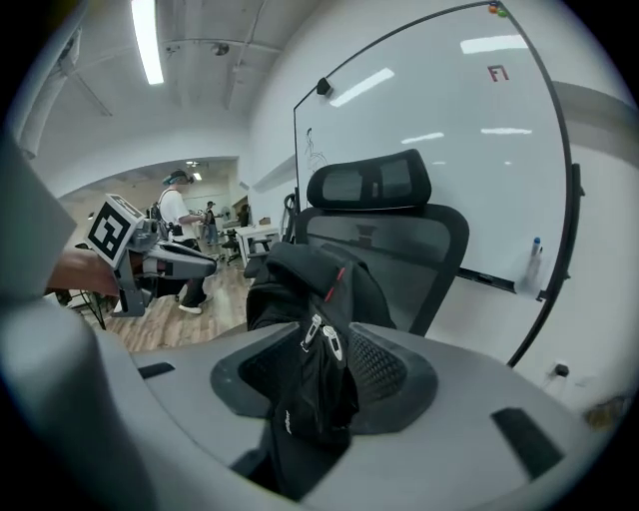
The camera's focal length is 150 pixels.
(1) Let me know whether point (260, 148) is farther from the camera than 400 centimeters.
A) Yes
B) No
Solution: B) No
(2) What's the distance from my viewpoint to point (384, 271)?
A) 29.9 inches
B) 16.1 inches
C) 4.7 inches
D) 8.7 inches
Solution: B) 16.1 inches
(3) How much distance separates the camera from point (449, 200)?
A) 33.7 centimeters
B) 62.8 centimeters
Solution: A) 33.7 centimeters
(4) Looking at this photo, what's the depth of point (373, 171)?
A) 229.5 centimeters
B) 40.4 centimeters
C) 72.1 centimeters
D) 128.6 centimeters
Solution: B) 40.4 centimeters
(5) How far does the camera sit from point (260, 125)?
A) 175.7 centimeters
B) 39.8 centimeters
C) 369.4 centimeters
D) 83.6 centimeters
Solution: A) 175.7 centimeters
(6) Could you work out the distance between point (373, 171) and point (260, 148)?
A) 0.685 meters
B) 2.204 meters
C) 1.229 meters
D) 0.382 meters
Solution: B) 2.204 meters
